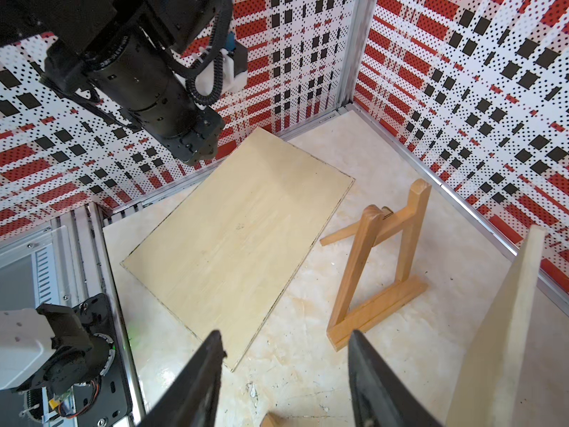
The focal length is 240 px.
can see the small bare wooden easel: Yes.
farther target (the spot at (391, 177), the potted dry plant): No potted dry plant in view.
